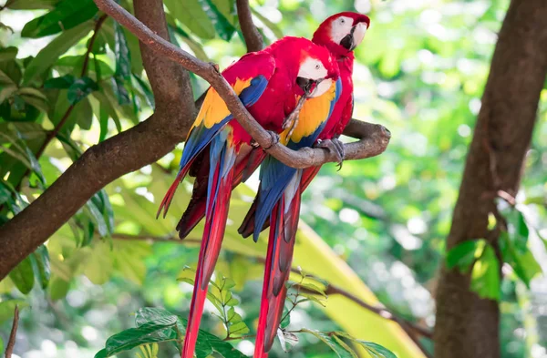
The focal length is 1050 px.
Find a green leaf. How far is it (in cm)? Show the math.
Location: (121, 65)
Edges: (117, 23), (123, 104)
Size in pixels = sqrt((123 - 117)^2 + (104 - 23)^2) = 81 px
Actual size ≈ 19.5 cm
Depth = focal length * actual size / size in pixels = 1050 * 19.5 / 81 = 252.8 cm
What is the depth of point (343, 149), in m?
2.374
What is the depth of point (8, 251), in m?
2.425
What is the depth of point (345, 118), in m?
2.596
